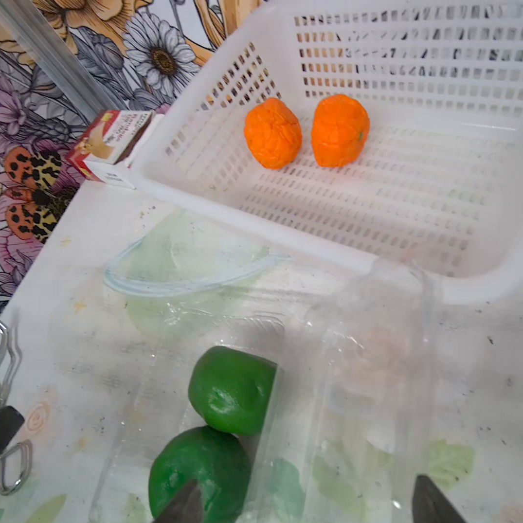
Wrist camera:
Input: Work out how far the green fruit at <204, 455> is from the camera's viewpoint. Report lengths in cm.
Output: 22.6 cm.
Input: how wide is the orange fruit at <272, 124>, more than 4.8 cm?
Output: Yep.
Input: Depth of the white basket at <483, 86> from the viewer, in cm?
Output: 31.2 cm.
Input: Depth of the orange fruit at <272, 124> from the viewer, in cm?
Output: 35.3 cm.
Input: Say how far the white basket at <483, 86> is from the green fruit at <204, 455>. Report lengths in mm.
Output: 387 mm.
